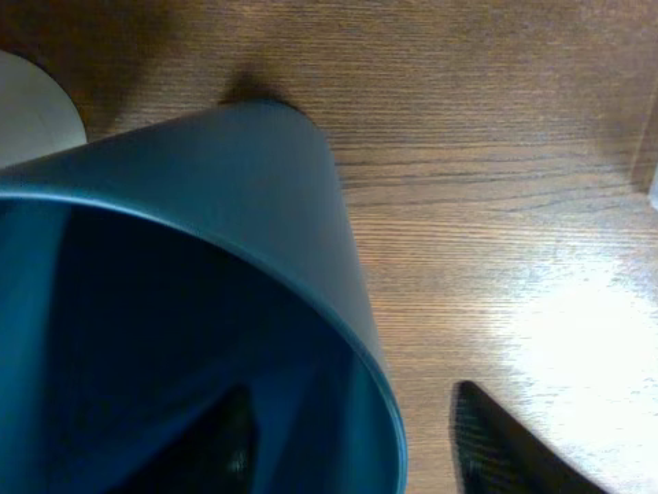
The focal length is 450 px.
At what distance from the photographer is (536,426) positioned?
28.8cm

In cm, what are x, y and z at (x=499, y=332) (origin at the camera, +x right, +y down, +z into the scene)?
(10.1, 5.1, 25.7)

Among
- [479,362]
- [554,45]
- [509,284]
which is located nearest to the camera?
[554,45]

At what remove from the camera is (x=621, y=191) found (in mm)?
219

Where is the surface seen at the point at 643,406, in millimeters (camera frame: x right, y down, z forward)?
(209, 106, 280)

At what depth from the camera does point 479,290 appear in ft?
0.803

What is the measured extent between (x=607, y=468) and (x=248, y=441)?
1.076ft

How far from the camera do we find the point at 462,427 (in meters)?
0.085

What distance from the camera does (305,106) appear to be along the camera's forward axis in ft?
0.676

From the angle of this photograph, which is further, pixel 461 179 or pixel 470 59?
pixel 461 179

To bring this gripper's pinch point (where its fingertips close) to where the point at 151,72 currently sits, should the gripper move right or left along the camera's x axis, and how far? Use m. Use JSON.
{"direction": "left", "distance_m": 0.084}

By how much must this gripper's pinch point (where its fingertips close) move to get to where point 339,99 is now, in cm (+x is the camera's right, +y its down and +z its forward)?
(0.0, -10.2, 10.9)

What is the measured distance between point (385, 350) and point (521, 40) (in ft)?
0.578

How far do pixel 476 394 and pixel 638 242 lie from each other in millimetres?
206

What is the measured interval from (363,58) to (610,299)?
0.632 feet

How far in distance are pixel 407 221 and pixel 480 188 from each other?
0.131 ft

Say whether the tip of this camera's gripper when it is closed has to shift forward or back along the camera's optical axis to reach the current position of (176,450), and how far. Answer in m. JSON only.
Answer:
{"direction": "back", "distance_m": 0.028}

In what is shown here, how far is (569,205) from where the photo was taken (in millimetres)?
222

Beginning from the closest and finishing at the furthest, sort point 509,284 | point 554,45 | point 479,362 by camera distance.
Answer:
point 554,45 → point 509,284 → point 479,362

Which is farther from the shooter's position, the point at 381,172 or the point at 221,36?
the point at 381,172

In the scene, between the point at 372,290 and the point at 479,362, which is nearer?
the point at 372,290

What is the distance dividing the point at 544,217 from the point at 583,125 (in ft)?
0.159

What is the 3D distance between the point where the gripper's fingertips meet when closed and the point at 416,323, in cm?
16.6

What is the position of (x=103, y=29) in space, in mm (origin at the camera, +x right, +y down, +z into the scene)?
(-96, -93, 195)

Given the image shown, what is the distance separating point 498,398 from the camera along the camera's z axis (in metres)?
0.278

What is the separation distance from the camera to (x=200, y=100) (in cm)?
20.6

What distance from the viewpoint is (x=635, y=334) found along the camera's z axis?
0.838 ft
